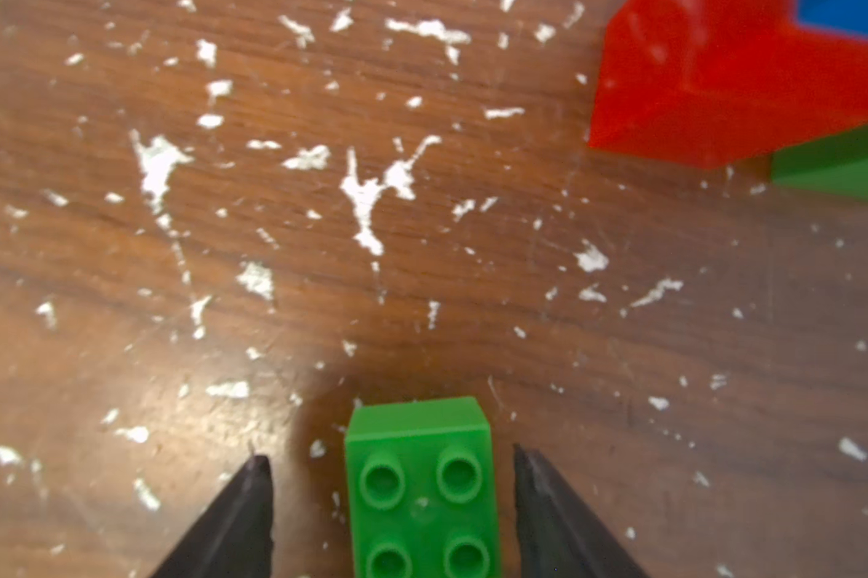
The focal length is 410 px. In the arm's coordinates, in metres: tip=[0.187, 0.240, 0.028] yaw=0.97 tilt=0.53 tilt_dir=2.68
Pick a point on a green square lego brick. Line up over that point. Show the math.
Green square lego brick: pixel (421, 494)
Going straight down, the gripper lands at: (385, 481)
Gap right in the picture ≈ 0.009 m
Gap up in the picture ≈ 0.000 m
Picture right, in the arm's axes = (cos(yaw), sin(yaw)) = (cos(0.97), sin(0.97)) = (0.565, 0.825)
Picture up, in the arm's axes = (-sin(yaw), cos(yaw)) = (-0.825, 0.565)
Move = gap right × picture right + gap up × picture up = 0.009 × (0.565, 0.825) + 0.000 × (-0.825, 0.565) = (0.005, 0.007) m
New position = tip + move = (0.187, 0.240) + (0.005, 0.007) = (0.192, 0.247) m
Length of the move = √(0.005² + 0.007²) = 0.009 m
Lined up before moving (within 0.02 m)? 0.009 < 0.02, so yes
